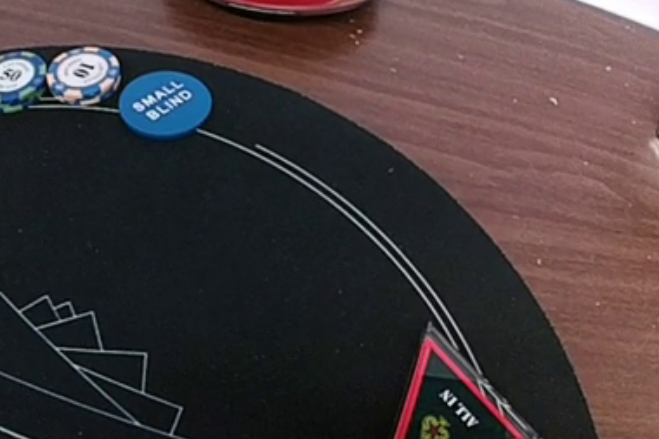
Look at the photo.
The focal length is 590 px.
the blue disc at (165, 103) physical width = 4.7cm.
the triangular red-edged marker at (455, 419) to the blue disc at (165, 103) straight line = 20.6cm.
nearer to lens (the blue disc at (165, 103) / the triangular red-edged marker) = The triangular red-edged marker.
